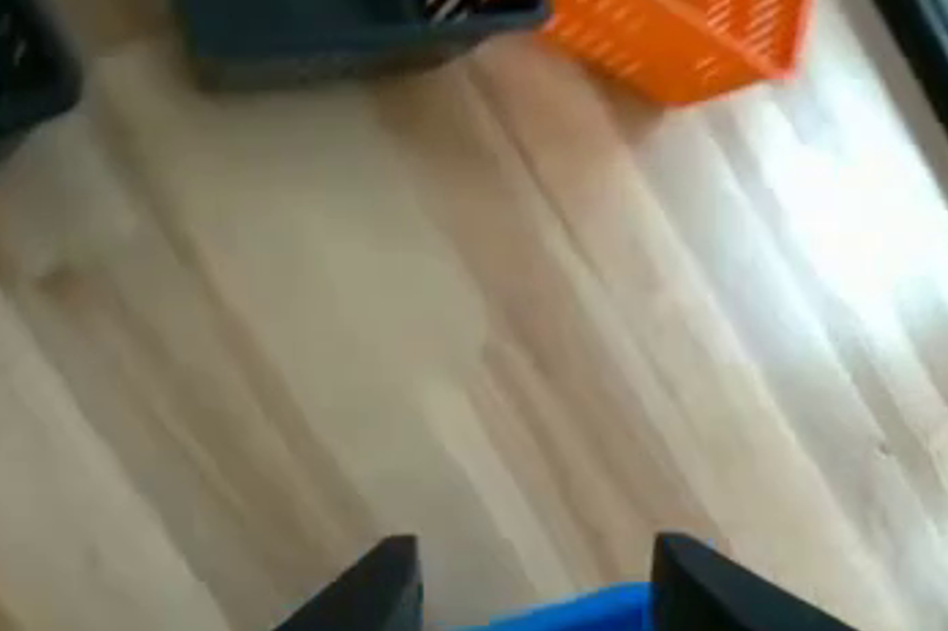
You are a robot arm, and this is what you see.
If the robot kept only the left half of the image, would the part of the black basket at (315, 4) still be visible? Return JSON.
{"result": "yes"}
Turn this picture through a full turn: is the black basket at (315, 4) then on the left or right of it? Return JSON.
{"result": "left"}
